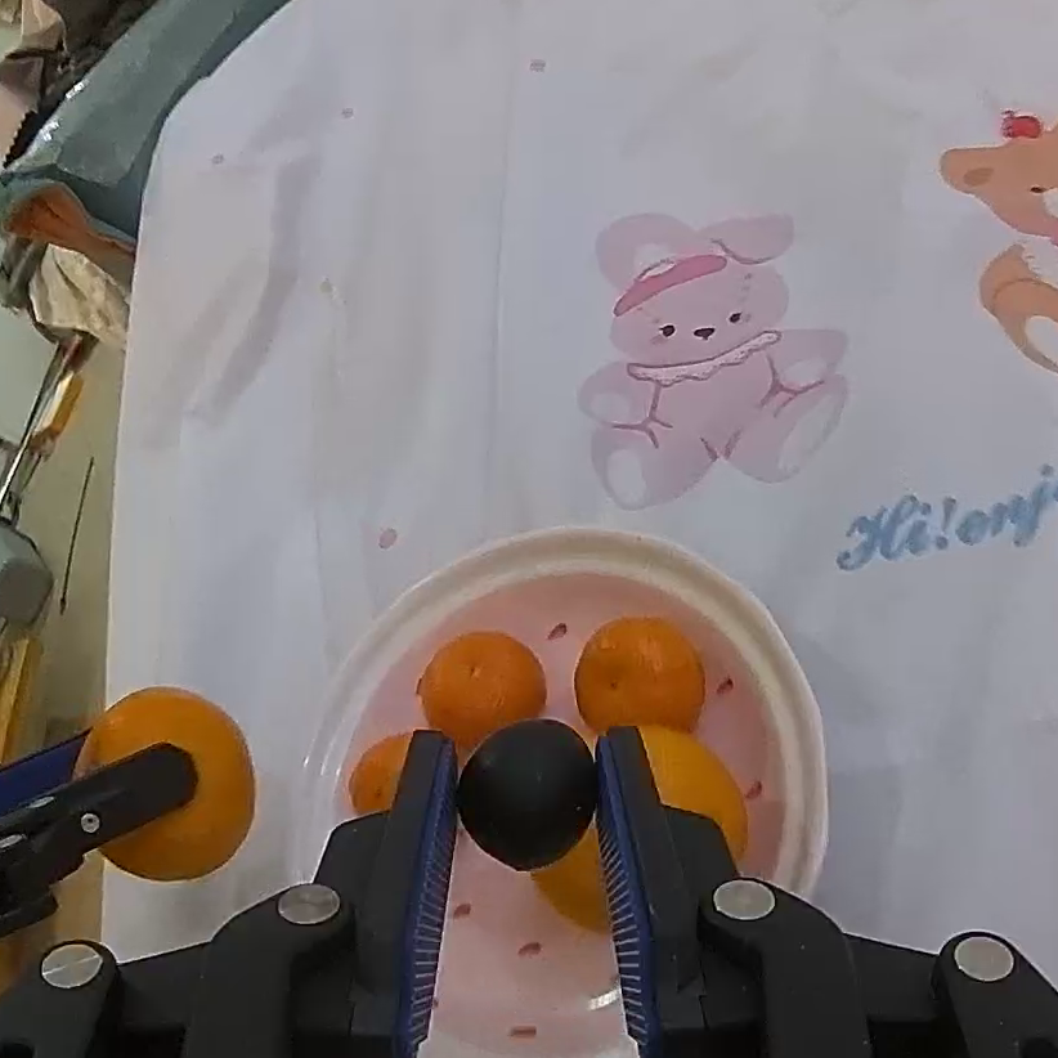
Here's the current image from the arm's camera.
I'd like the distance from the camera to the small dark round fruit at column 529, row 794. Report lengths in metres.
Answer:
It's 0.117 metres away.
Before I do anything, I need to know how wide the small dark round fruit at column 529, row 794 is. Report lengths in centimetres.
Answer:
The small dark round fruit at column 529, row 794: about 2.2 centimetres.
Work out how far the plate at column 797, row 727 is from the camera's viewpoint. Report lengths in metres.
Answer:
Around 0.216 metres.
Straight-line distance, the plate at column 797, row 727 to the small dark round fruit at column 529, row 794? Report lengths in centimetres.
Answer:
Best guess: 12.7 centimetres.
